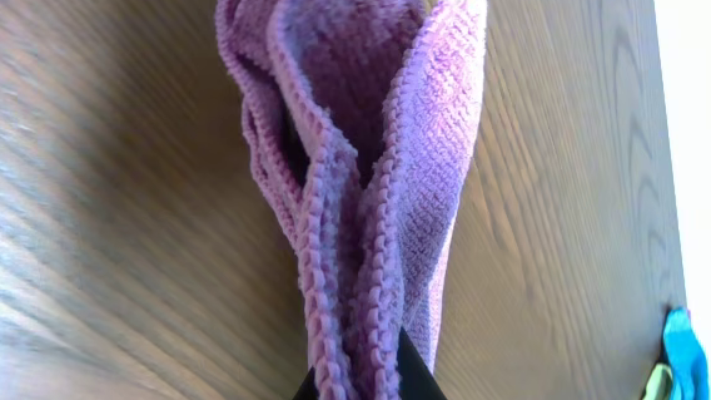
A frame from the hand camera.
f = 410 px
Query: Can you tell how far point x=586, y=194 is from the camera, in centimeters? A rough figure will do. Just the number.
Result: 39
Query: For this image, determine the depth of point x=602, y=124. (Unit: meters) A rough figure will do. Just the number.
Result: 0.39
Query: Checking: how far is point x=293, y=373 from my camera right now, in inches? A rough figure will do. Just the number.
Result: 8
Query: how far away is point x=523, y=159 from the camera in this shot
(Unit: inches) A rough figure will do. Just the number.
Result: 12
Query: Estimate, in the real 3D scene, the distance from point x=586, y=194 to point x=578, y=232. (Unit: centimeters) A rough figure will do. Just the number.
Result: 4
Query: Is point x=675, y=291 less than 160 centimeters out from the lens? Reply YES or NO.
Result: YES
